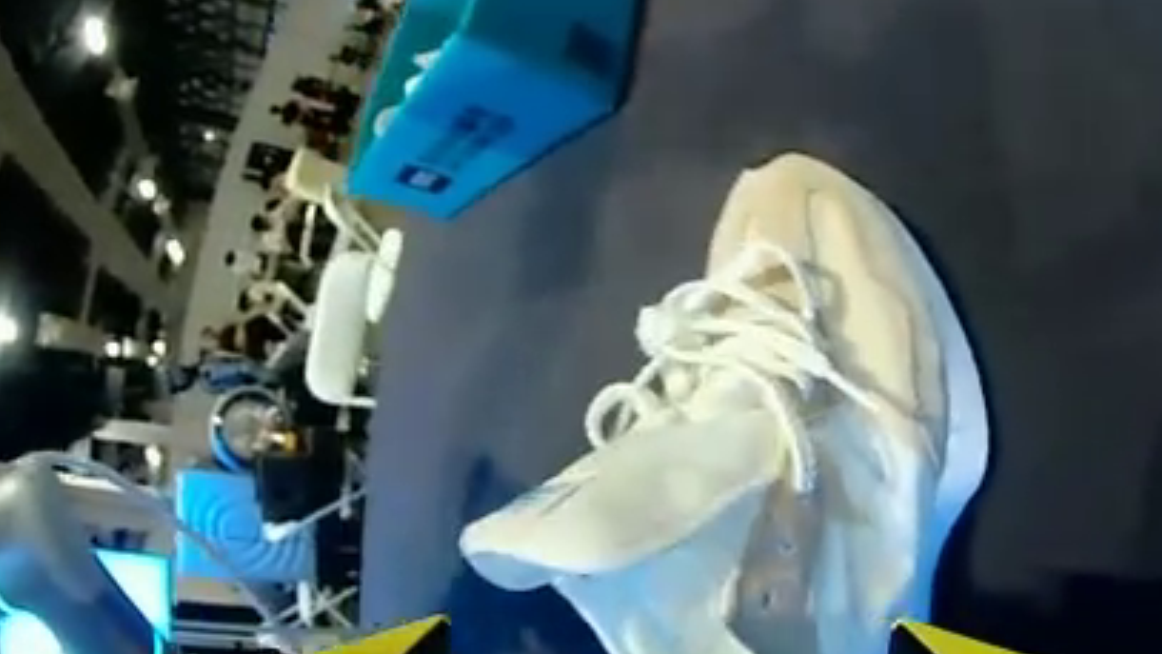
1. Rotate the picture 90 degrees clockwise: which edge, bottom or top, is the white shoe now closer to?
bottom
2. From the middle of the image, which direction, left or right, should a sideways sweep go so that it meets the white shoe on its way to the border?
right
